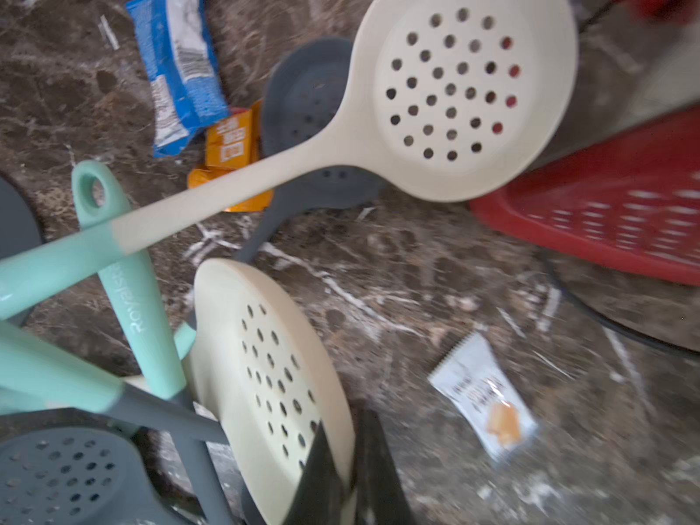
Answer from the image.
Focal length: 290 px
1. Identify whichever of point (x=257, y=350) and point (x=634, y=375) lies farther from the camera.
Point (x=634, y=375)
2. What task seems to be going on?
Picking up or sorting kitchen utensils
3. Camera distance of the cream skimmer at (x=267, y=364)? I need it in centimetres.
11.6cm
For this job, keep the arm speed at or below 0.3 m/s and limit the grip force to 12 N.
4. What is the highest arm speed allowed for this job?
The highest arm speed allowed is 0.3 m/s.
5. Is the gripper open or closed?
Closed or nearly closed
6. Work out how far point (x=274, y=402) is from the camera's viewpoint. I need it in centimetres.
12.0cm
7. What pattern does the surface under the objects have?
Brown marble with pale veins
